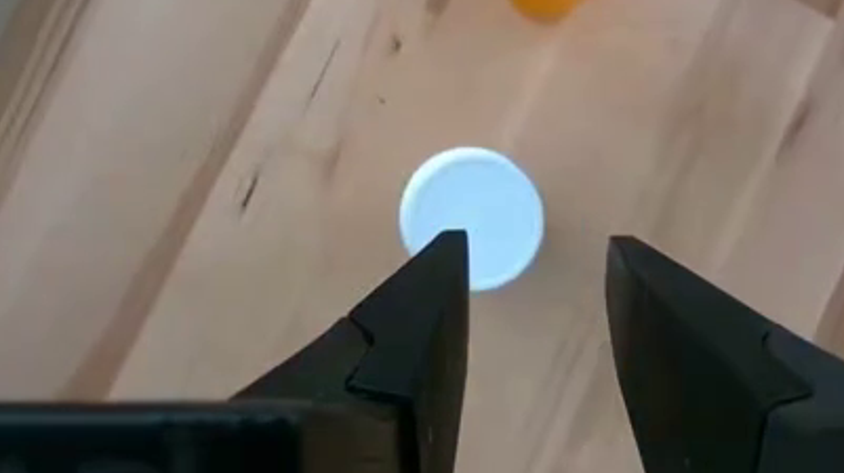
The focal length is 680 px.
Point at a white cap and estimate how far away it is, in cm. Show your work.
Location: (472, 192)
Edges: (412, 179), (536, 250)
Apparent size = √((536 - 412)² + (250 - 179)²) = 143 px
True size ≈ 3.7 cm
Depth = focal length · true size / apparent size = 680 · 3.7 / 143 = 17.6 cm
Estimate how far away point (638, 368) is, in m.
0.093
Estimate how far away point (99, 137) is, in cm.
23.1
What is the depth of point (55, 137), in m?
0.230
